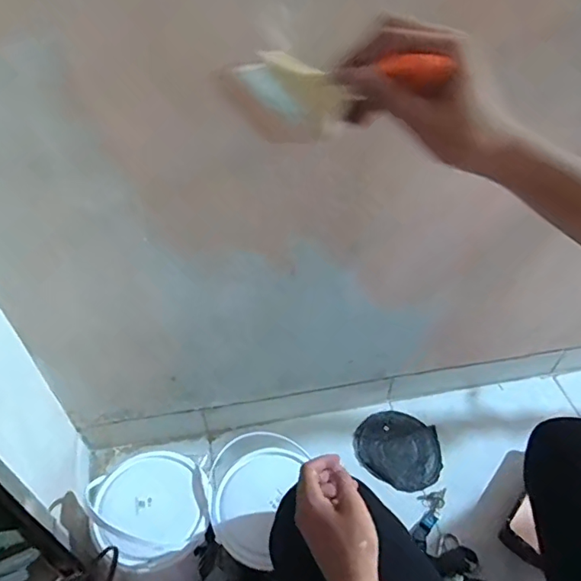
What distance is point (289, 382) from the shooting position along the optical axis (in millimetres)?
990

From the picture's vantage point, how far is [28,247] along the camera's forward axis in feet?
2.137

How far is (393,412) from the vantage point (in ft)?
3.552

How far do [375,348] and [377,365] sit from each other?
5.4 cm

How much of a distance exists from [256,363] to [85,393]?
30.4cm

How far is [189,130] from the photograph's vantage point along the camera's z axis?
607 mm

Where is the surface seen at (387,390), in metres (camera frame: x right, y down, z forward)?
(0.214, 0.219, 1.107)

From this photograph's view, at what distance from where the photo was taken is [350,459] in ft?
3.290

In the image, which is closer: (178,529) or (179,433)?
(178,529)

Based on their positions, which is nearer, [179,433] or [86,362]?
[86,362]

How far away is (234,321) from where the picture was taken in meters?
0.823

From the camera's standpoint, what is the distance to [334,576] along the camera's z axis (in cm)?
52.0

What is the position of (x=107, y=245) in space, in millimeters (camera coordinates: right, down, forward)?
(-248, -61, 682)

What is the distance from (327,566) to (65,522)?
469 millimetres

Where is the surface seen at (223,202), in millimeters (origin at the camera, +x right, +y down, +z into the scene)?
(-91, -119, 679)

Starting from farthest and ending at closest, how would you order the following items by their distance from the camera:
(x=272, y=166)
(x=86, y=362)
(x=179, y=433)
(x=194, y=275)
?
(x=179, y=433) > (x=86, y=362) > (x=194, y=275) > (x=272, y=166)

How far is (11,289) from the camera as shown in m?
0.682

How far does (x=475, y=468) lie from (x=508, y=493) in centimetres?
7.2

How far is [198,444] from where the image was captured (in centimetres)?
101.8

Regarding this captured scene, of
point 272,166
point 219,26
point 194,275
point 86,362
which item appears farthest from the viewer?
point 86,362

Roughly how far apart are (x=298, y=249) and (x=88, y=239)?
0.290 m

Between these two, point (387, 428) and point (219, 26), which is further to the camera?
point (387, 428)

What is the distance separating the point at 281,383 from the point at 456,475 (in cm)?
38.3
